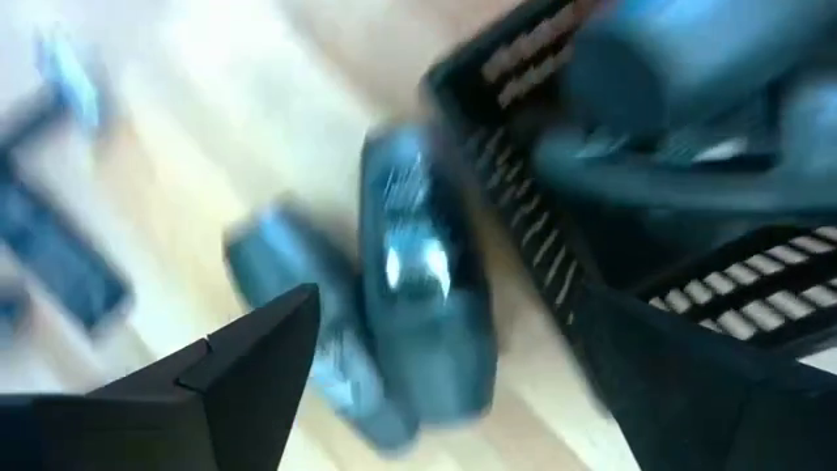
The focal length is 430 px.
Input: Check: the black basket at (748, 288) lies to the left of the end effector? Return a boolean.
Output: false
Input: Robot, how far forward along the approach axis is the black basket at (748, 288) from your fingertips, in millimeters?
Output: 32 millimeters
